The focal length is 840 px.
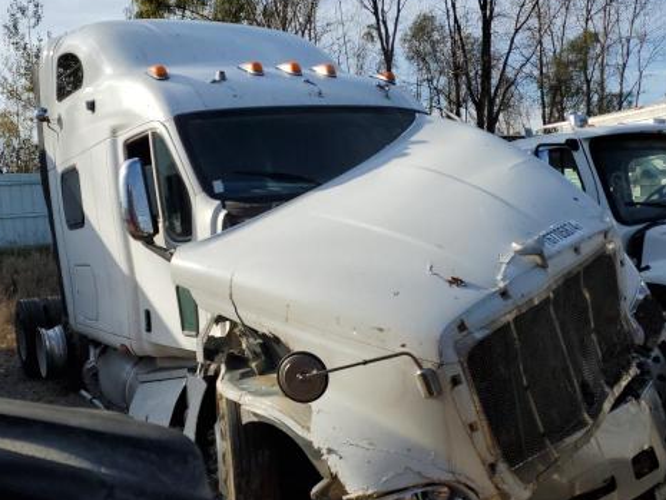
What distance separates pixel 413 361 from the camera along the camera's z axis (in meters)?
3.14

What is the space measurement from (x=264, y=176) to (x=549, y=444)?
2.28 m

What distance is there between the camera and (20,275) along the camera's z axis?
1527 centimetres

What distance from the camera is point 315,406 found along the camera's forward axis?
3.34 m

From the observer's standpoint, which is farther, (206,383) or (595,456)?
(206,383)

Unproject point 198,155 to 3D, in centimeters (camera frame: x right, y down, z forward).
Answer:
(-78, -54, 484)

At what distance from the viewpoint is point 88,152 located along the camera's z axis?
6063 mm

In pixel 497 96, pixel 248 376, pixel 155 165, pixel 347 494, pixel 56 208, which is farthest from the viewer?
pixel 497 96

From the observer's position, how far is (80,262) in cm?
656

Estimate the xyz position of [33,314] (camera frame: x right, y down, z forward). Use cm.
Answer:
(-316, 68, 872)

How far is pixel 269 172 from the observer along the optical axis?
16.1 ft

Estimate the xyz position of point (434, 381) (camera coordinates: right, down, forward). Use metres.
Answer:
(0.37, 0.49, 3.12)

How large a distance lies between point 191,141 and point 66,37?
96.8 inches

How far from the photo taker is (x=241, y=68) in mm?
5754

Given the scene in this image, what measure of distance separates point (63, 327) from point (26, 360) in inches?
39.0

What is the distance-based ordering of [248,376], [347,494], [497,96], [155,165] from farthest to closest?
[497,96] → [155,165] → [248,376] → [347,494]

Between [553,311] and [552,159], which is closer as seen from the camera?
[553,311]

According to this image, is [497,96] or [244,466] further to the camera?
[497,96]

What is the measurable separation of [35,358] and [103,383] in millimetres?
2500

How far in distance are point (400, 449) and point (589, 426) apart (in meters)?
0.91

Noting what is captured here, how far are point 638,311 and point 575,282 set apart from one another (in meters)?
0.67

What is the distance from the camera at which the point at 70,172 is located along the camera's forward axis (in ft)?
21.5

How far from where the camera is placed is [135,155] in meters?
5.36
